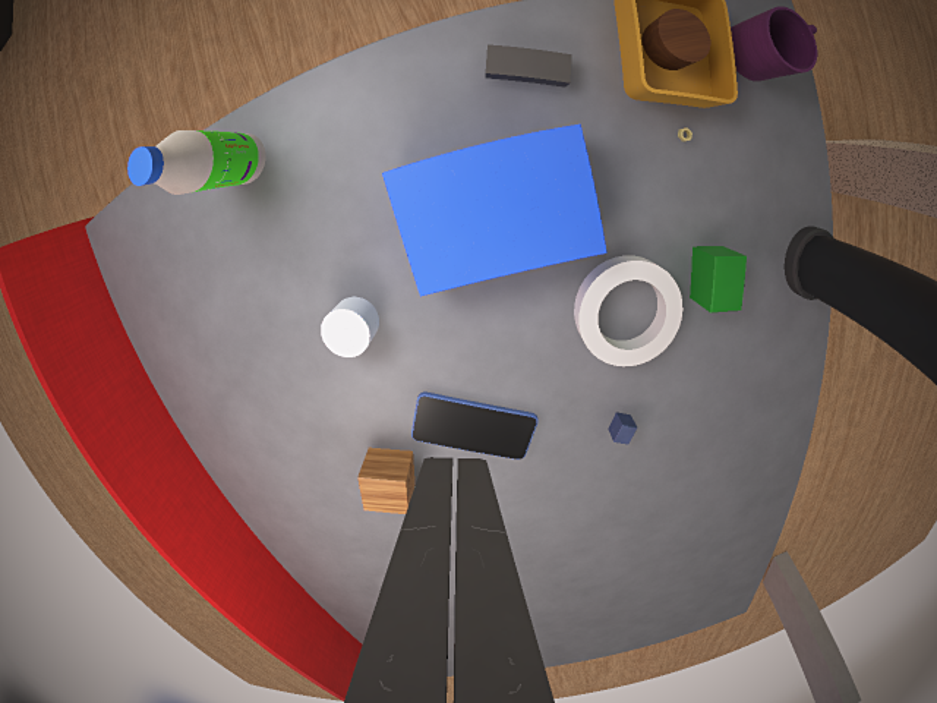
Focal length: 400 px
| tip-to-block located at (x=527, y=65) offset | Right by 57 millimetres, then up by 152 millimetres, then forward by 315 millimetres. |
| gripper advance to level with the box located at (x=497, y=208) | 273 millimetres. |
| the bottle side relative to gripper (left/right) | Left. |
